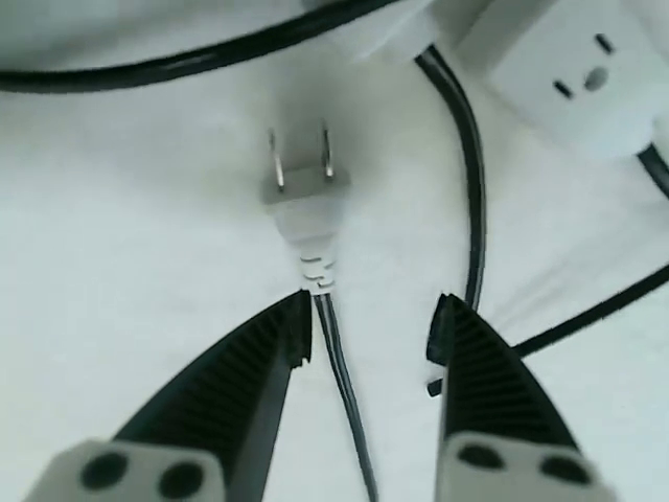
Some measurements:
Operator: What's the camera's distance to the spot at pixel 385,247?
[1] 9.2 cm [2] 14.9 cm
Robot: [2] 14.9 cm
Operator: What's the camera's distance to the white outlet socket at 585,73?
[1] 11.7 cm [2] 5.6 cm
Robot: [1] 11.7 cm
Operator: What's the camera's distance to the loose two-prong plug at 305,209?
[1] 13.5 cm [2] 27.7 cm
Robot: [1] 13.5 cm
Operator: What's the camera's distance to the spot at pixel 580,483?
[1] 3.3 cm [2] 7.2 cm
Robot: [2] 7.2 cm
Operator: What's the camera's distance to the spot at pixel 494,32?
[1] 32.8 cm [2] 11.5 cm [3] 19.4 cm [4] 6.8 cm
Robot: [2] 11.5 cm
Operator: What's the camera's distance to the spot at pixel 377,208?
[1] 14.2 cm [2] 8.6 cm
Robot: [1] 14.2 cm
